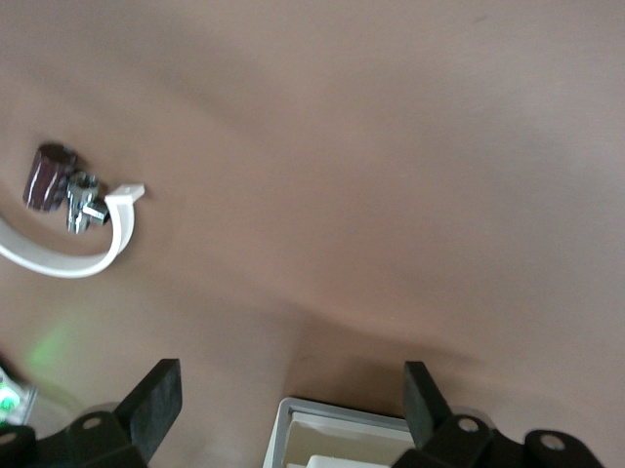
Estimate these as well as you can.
Camera-to-metal fitting range? Tell me briefly.
34.7 cm, roughly.
Is it the spot at pixel column 513, row 77 or the dark knob that's closer to the camera? Tell me briefly.
Closer: the spot at pixel column 513, row 77
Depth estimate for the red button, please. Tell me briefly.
I can't spot any red button.
